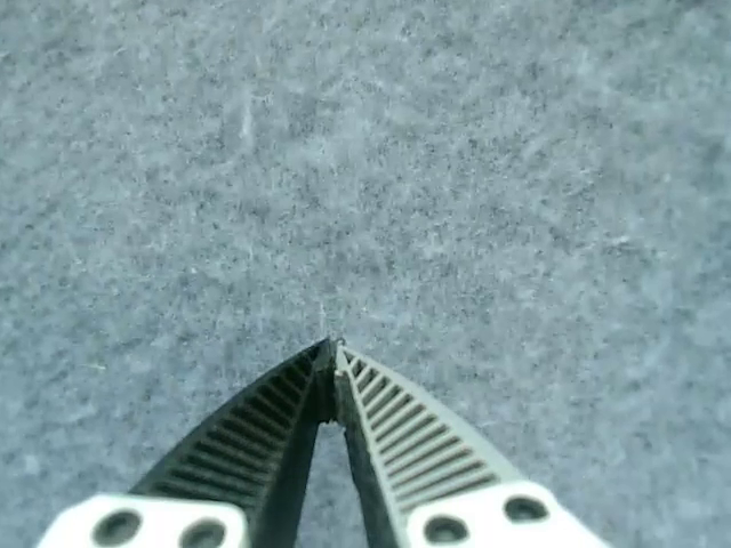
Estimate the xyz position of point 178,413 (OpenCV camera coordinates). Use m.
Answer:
(-0.052, 0.039, 0.144)

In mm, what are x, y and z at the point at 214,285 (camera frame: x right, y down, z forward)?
(-43, 3, 147)

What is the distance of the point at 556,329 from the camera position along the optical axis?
136 mm

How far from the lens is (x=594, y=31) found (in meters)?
0.145

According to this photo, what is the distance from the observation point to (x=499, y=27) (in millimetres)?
148

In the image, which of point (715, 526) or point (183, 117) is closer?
point (715, 526)

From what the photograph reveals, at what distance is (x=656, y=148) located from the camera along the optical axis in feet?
0.457

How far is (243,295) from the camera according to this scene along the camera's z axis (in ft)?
0.479

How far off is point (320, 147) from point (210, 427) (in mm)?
85

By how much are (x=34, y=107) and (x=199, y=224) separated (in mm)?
67

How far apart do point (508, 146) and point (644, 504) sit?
9.9 centimetres

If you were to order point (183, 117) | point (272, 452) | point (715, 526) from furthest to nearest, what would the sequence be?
point (183, 117), point (715, 526), point (272, 452)

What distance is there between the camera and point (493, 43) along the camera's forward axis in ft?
0.483

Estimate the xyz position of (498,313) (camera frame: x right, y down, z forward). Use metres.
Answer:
(0.036, 0.010, 0.138)

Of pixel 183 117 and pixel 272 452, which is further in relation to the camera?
pixel 183 117

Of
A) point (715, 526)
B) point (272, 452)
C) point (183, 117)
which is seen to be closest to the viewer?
point (272, 452)

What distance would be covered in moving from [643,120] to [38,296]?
0.179 metres

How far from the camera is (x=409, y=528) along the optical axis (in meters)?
0.072

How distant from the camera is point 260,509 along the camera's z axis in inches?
3.12

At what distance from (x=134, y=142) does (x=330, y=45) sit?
0.065 meters

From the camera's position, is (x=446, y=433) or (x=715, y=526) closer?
(x=446, y=433)

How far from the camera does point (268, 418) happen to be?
0.101 meters

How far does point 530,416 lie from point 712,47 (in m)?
0.112
